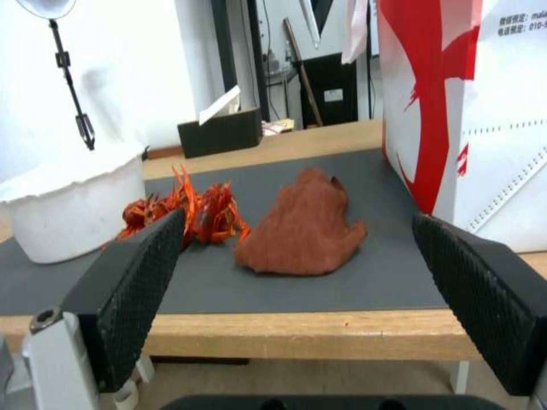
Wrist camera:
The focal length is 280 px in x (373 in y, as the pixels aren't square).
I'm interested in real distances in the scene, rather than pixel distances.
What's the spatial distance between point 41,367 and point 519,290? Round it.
12 cm.
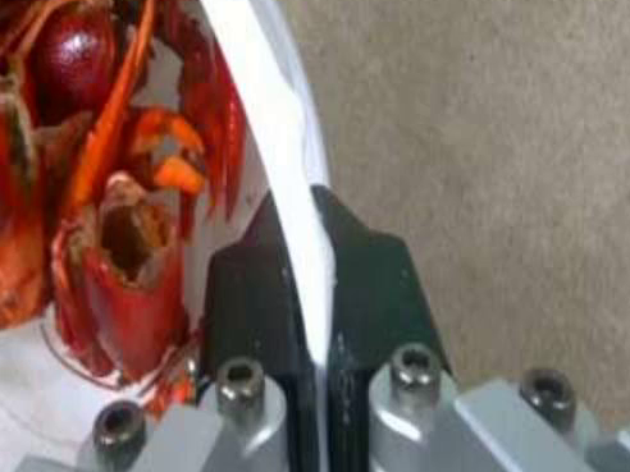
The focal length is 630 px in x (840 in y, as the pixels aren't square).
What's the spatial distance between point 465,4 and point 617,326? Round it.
30 cm.
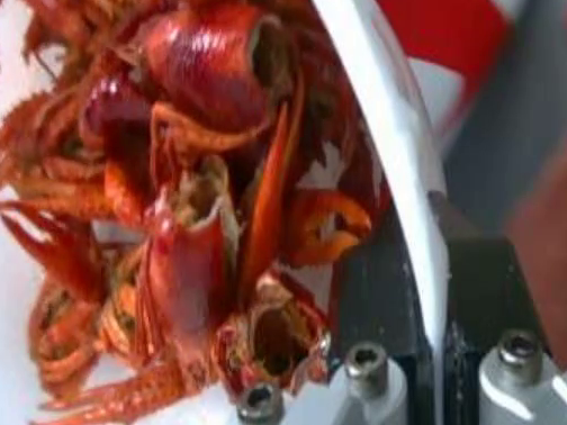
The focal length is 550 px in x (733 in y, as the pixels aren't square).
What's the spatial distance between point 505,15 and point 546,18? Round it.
3 cm.
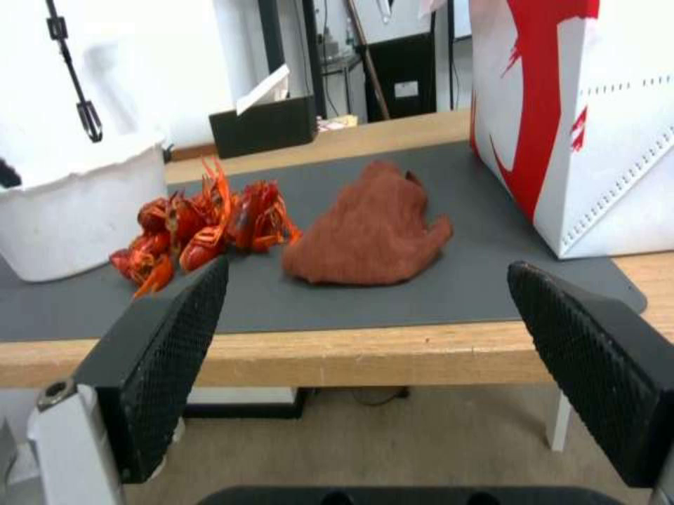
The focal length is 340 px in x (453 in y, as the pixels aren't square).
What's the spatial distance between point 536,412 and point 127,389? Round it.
127 cm.
